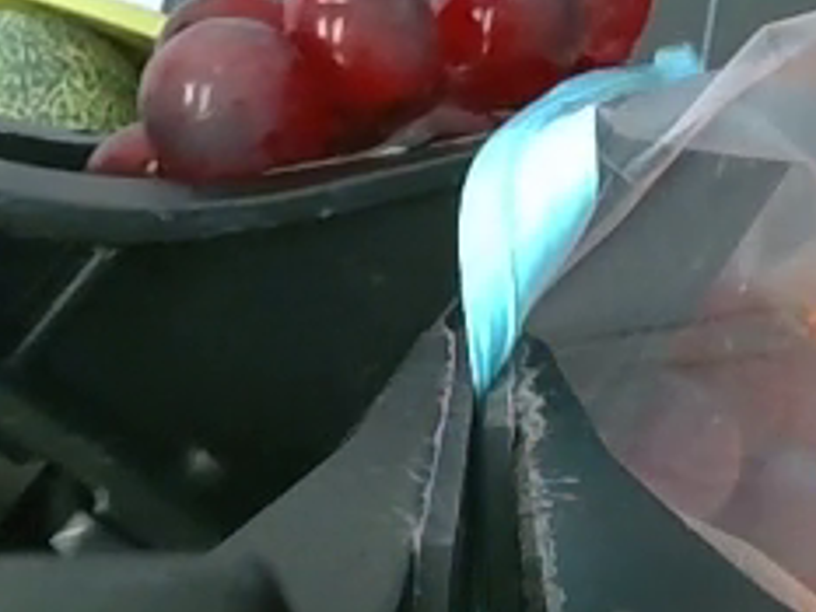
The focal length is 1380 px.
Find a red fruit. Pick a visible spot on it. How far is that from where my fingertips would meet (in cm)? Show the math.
Where the fingertips would meet: at (480, 377), depth ~ 14.9 cm
Red fruit: at (513, 19), depth ~ 17.0 cm
Forward = object depth - fingertip depth = 17.0 - 14.9 = 2.1 cm
Right of the fingertips ~ 0.4 cm
Down from the fingertips ~ -4.2 cm
Distance = sqrt(forward**2 + right**2 + down**2) = sqrt(2.1**2 + 0.4**2 + (-4.2)**2) = 4.7 cm
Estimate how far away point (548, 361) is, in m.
0.13
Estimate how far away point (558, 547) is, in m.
0.09
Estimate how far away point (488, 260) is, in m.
0.14
